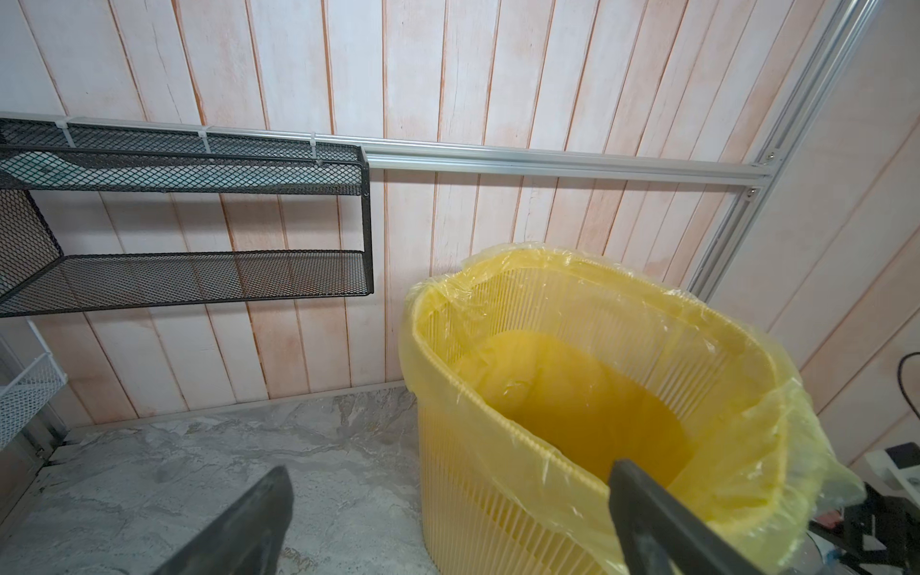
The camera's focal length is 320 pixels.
### How far forward until the jaws are level with the yellow lattice bin near x=570, y=366?
0.253 metres

### Figure out whether the yellow lattice bin near x=570, y=366 lies left or right of the hand.
right

